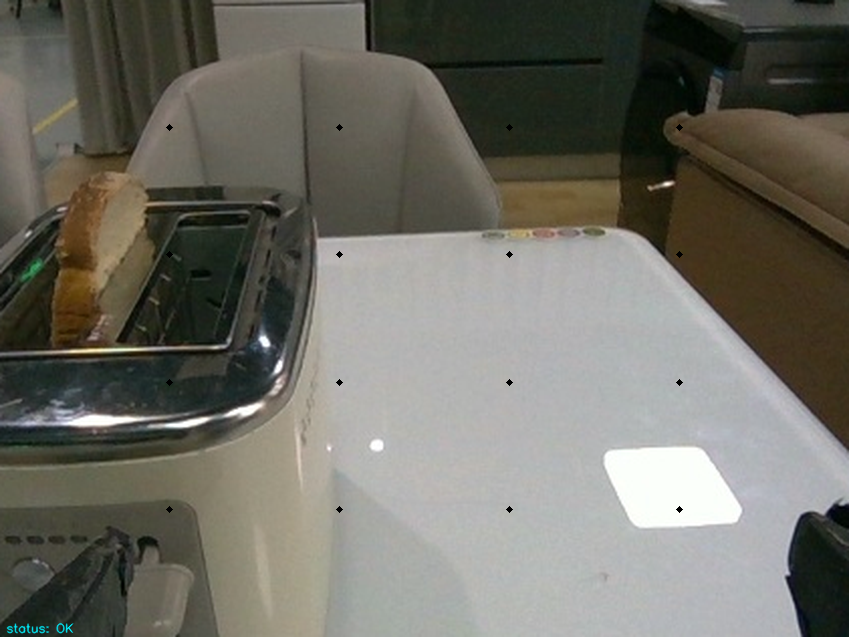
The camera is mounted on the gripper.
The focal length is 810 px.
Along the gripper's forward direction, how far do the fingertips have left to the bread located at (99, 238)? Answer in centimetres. 23.3 centimeters
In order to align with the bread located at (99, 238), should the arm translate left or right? left
